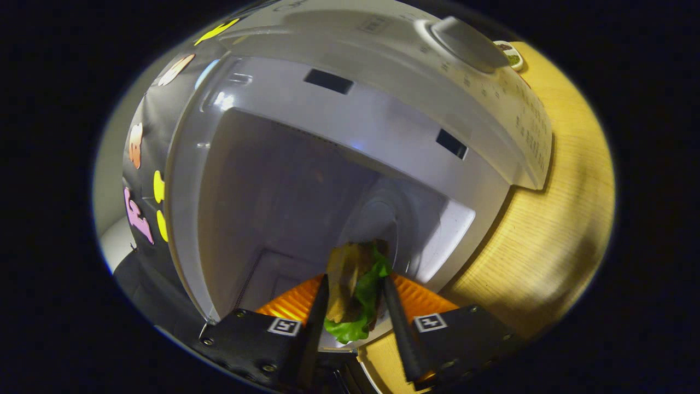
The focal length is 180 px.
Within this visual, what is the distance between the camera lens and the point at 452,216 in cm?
11.8

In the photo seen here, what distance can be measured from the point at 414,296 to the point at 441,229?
0.06m

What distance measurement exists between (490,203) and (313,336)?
0.14m

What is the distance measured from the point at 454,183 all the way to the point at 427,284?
9.1 centimetres

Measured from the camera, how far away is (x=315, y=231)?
15.38 inches

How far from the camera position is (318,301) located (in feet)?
0.30

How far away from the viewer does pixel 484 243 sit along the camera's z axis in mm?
121

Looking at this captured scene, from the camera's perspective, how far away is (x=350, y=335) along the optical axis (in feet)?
0.34

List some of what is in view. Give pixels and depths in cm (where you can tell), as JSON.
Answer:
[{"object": "control knob", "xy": [465, 41]}, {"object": "turntable", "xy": [383, 219]}, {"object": "wooden table", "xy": [547, 230]}, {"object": "open microwave", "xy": [350, 126]}, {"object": "sandwich", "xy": [355, 284], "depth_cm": 11.5}]

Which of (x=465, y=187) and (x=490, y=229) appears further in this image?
(x=490, y=229)

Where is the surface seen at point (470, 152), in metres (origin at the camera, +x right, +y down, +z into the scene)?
(0.064, -0.033, 0.081)

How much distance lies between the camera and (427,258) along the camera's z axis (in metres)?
0.13

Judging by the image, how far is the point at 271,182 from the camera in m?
0.34

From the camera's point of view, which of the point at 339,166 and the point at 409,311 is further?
the point at 339,166

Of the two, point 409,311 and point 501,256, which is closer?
point 409,311

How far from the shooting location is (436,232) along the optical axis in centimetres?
12.8

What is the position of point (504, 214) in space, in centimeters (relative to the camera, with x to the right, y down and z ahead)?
(12.5, 1.0, 11.1)

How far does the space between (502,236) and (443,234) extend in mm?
55
